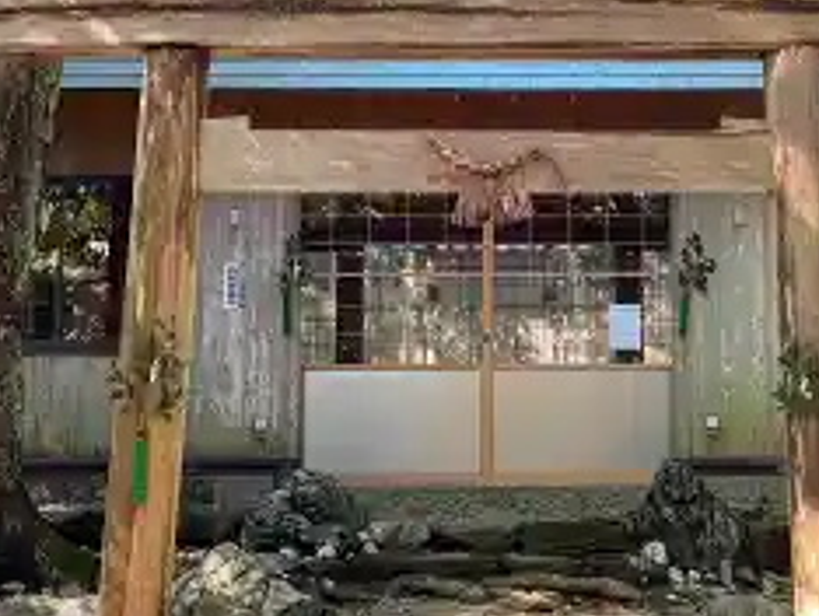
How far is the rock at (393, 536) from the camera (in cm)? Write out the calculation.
Edge pixels: (362, 536), (432, 533)
True span ≈ 40.6 cm
Apparent span = √((432 − 362)² + (536 − 533)²) = 70 px
Focal length ≈ 1380 px
Depth = focal length × true span ÷ apparent span = 1380 × 40.6 ÷ 70 = 800.4 cm
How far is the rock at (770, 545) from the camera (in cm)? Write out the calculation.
Edge pixels: (769, 515), (769, 572)
True span ≈ 34.2 cm
Apparent span = 572 − 515 = 57 px
Depth = focal length × true span ÷ apparent span = 1380 × 34.2 ÷ 57 = 828.0 cm
